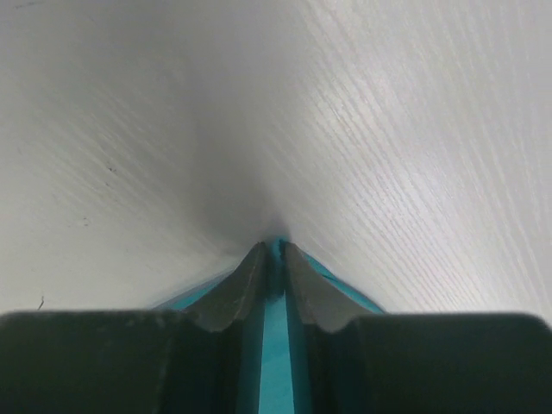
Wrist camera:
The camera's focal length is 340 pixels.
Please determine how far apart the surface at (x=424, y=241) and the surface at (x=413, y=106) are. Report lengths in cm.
7.0 cm
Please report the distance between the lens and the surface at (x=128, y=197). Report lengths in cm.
13.5 cm
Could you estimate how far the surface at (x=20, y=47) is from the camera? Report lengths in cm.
10.3 cm
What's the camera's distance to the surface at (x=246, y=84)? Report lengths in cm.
11.5 cm
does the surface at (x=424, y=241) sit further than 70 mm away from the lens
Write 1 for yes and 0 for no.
1
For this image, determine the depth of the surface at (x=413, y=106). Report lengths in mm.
126 mm
